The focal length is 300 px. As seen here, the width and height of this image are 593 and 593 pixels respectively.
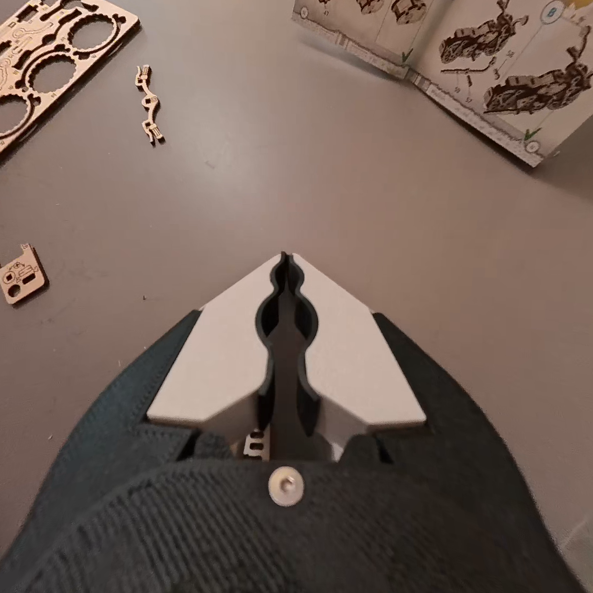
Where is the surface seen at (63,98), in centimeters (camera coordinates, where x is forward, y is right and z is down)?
(18.6, -15.5, -13.2)

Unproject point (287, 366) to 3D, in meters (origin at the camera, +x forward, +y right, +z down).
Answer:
(0.144, -0.005, 0.033)

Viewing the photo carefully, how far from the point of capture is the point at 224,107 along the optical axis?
0.179 m

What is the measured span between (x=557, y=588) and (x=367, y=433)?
0.032m

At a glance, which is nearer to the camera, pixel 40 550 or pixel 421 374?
pixel 40 550

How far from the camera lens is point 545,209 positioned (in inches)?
6.05

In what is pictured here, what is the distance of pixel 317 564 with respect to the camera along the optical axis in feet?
0.144

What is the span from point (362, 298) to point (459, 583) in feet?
0.370

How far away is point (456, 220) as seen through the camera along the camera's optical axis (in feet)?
0.509

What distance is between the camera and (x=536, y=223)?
0.152m

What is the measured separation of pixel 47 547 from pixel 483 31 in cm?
23.4

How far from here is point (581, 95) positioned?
131mm

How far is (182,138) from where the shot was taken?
175 mm

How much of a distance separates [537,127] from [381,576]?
0.634 ft

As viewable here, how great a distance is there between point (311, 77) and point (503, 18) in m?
0.099

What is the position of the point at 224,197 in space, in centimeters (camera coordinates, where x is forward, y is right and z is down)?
(16.5, -4.1, -5.7)

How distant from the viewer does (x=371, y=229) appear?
0.157 meters

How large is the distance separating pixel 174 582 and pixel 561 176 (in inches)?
8.63

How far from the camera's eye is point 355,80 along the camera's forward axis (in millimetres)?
178
